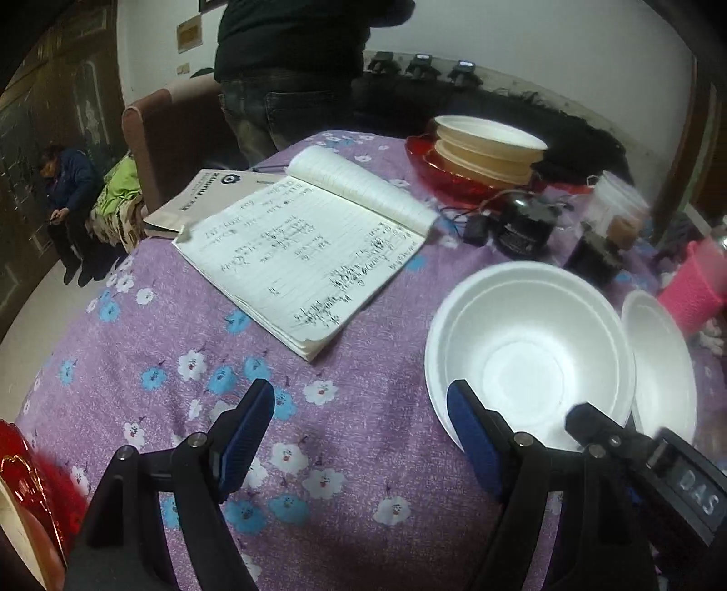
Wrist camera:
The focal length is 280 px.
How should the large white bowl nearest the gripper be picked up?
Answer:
Gently, by its rim.
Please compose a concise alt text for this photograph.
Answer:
A black gripper reaches over a cluttered table in a room with two people in the background.
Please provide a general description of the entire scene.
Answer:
A robotic or hand-held gripper is positioned over a table covered with a patterned cloth, on which there are pages of handwriting, white bowls, a red dish and several dark containers. In the background, one person stands with their back to the camera, while another sits at the left side of the room.
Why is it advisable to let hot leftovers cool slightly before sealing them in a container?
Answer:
Doing so reduces the steam trapped inside, which would otherwise condense and make the food soggy.
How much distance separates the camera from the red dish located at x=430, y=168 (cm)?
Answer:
28.5cm
